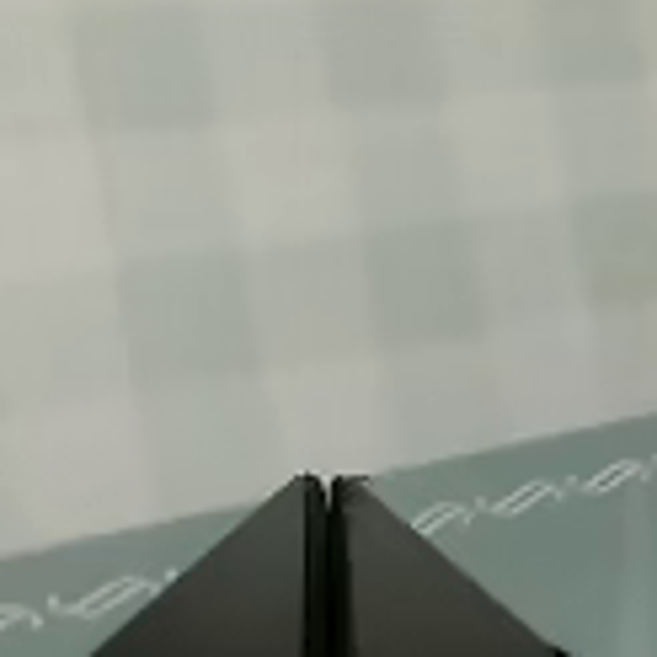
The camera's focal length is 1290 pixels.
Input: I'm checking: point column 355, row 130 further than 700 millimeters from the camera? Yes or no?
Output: no
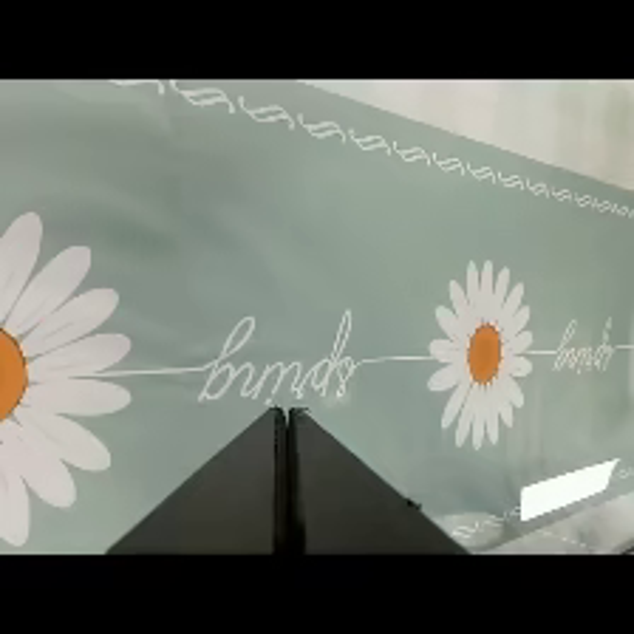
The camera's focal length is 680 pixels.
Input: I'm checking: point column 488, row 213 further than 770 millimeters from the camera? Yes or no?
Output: no
